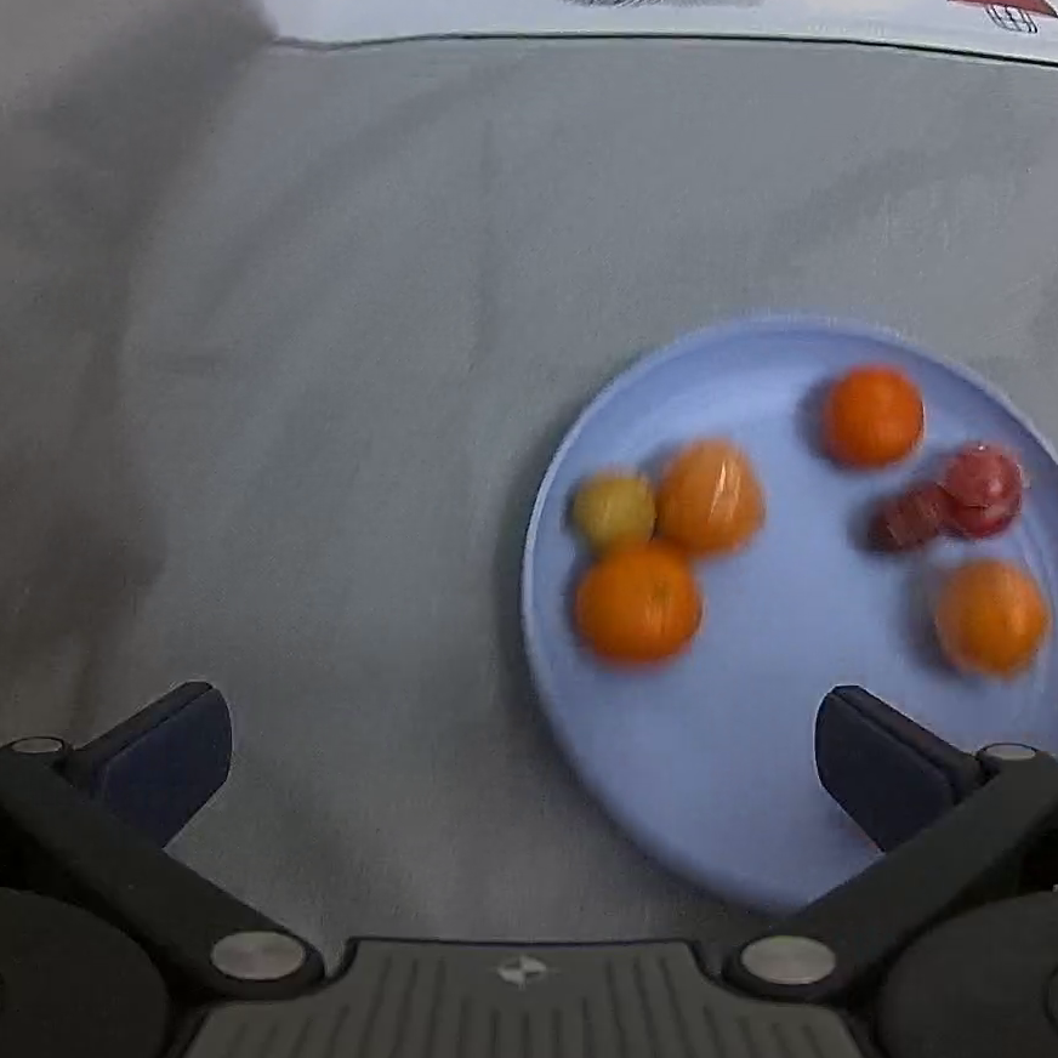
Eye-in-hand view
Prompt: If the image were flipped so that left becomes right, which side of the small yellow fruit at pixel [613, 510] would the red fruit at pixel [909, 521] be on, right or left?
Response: left

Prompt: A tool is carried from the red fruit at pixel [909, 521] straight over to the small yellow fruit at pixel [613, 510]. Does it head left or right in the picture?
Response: left

